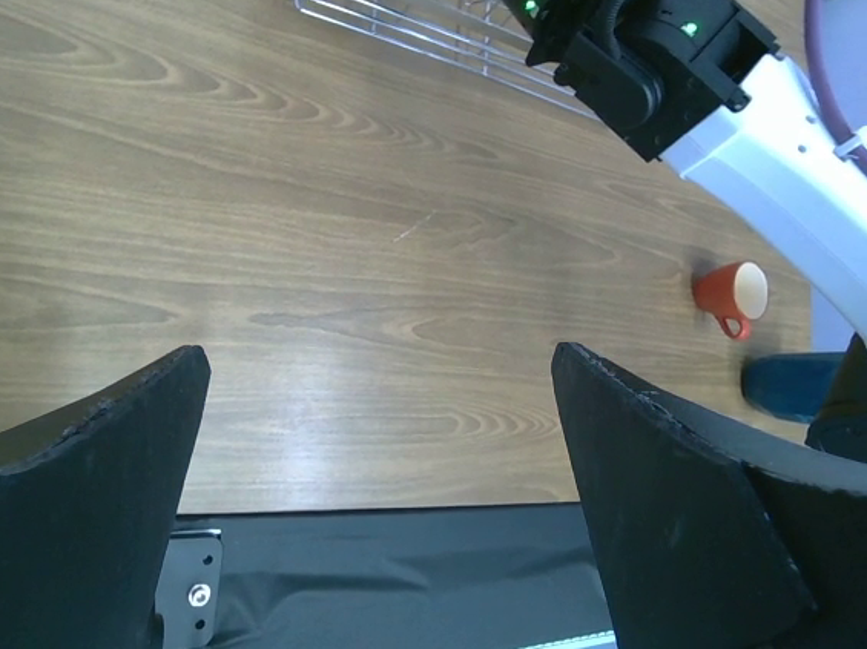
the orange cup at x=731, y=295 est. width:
0.067 m.
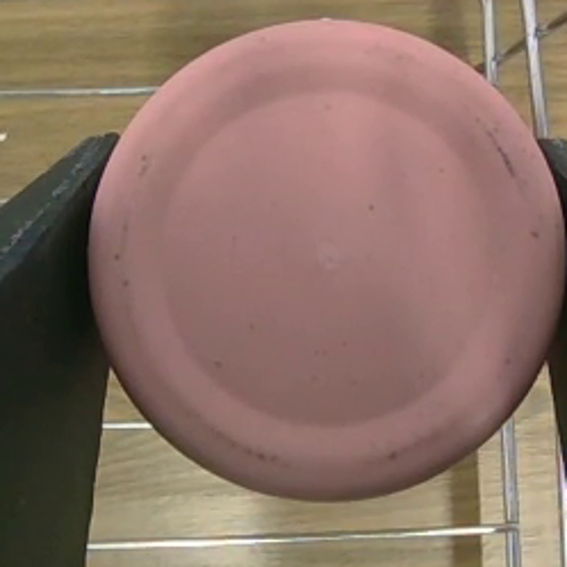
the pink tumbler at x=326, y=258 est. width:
0.060 m.
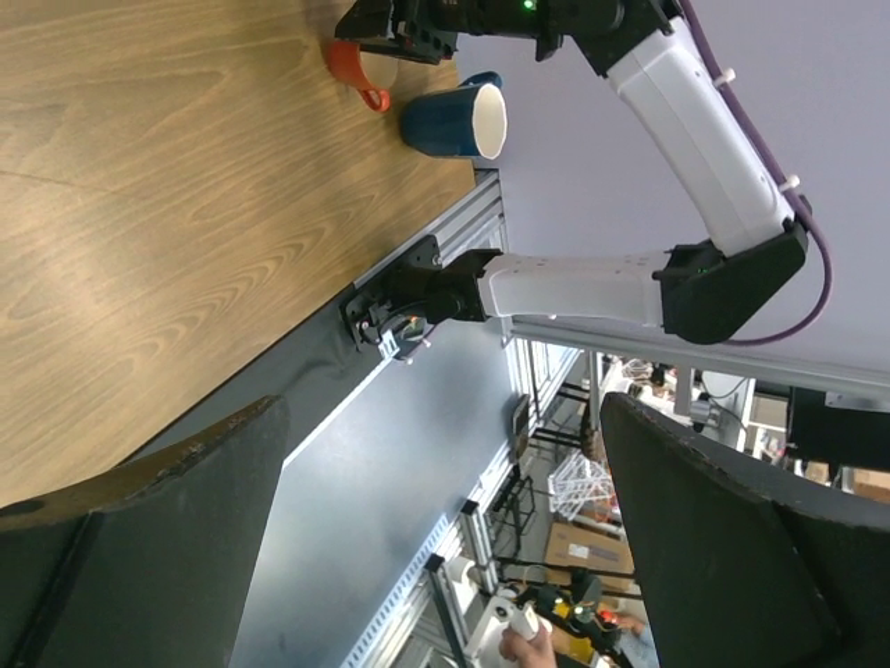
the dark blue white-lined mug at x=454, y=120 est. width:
0.076 m.
